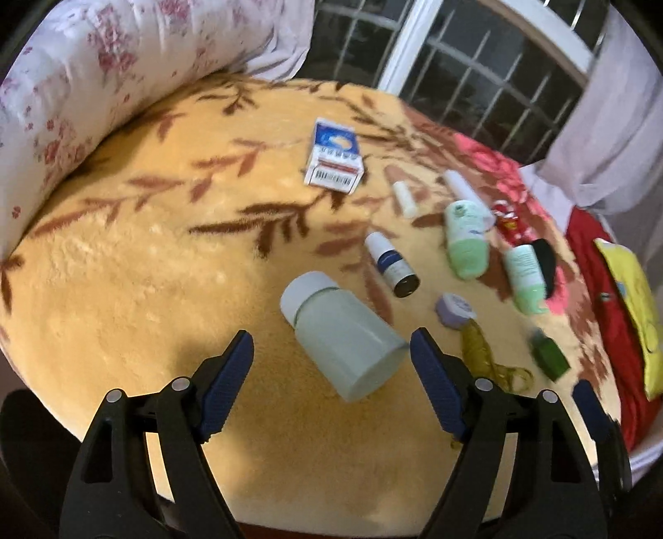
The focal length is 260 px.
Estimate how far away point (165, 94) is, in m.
0.251
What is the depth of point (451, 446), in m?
0.115
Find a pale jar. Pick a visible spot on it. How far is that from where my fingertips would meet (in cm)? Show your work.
Where the fingertips would meet: pixel (333, 335), depth: about 13.1 cm
Pale jar: pixel (342, 334), depth: about 11.2 cm
Ahead = object depth - fingertip depth = 11.2 - 13.1 = -1.9 cm
Right of the fingertips: about 0.4 cm
Down from the fingertips: about -0.5 cm
Straight-line distance = sqrt(ahead^2 + right^2 + down^2) = sqrt((-1.9)^2 + 0.4^2 + (-0.5)^2) = 2.0 cm
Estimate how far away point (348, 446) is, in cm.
10.7
